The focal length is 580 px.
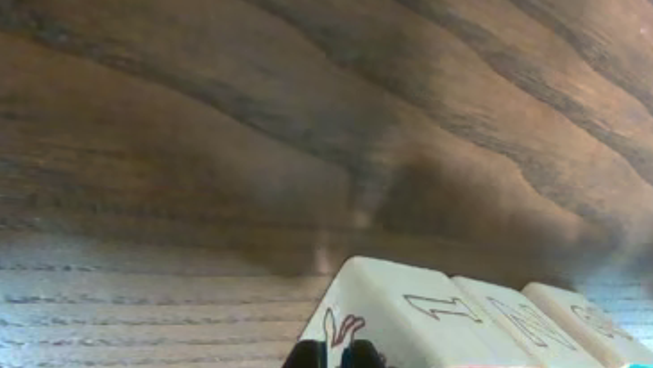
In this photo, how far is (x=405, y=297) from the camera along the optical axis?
10.6cm

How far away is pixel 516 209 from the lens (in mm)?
131

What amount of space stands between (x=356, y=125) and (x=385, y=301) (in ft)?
0.102

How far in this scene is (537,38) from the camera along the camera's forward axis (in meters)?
0.107

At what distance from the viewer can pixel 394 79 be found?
95 mm

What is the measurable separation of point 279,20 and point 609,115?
0.087 metres

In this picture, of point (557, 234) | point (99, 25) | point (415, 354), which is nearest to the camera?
point (99, 25)

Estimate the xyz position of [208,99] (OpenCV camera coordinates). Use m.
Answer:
(-0.016, -0.012, 0.081)

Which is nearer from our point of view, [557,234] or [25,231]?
[25,231]

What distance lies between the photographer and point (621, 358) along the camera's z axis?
0.131m

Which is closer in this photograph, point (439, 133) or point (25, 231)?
point (25, 231)

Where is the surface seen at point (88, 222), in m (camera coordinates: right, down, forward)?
(-0.033, 0.005, 0.081)

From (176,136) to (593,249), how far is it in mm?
124

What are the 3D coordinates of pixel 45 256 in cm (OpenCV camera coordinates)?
(-3.9, 1.0, 8.1)

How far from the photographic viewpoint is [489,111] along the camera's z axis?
11.0 centimetres

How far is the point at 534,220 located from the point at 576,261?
0.031 meters

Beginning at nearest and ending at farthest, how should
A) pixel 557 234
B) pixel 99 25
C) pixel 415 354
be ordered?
pixel 99 25 < pixel 415 354 < pixel 557 234

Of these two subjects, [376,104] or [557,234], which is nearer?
[376,104]

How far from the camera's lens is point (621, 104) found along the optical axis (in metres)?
0.131

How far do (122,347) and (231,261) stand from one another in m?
0.022

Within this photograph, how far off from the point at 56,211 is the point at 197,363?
0.137ft

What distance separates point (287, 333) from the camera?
0.114 metres

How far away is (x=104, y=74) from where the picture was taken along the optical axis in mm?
72
